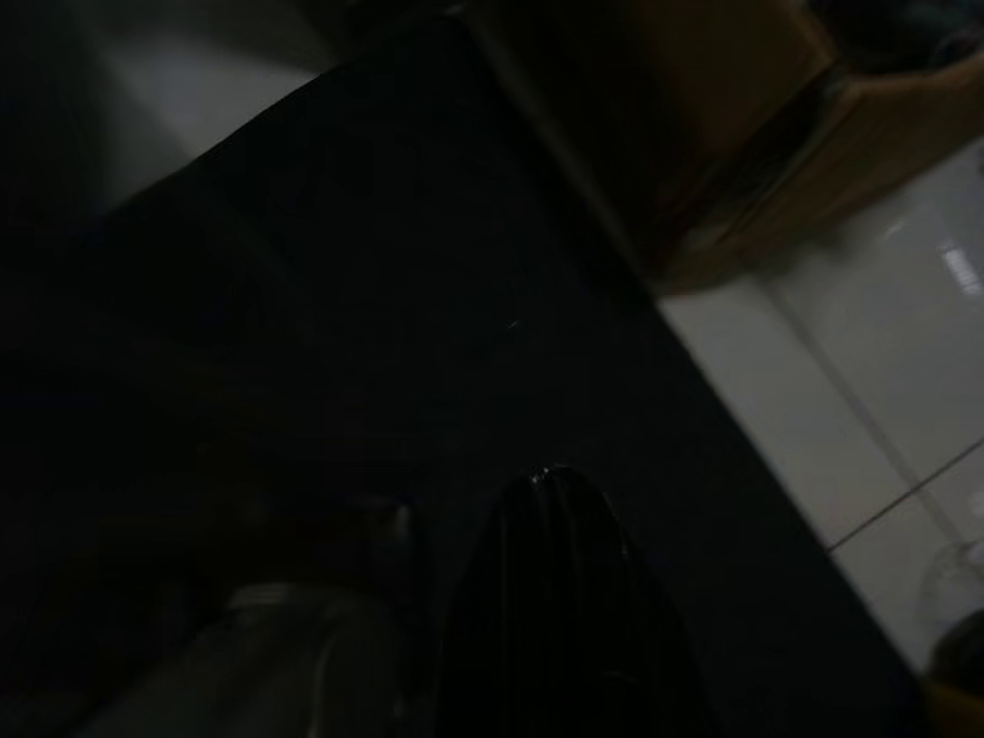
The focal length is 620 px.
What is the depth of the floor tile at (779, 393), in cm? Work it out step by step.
Physical span ≈ 28.5 cm
Opposite edges: (707, 292), (868, 517)
Span in pixels = √((868 - 707)² + (517 - 292)²) = 277 px
Distance from the camera = focal length · physical span / span in pixels = 620 · 28.5 / 277 = 63.8 cm
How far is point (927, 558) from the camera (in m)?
0.630
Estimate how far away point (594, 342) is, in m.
0.653
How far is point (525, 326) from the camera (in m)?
0.654
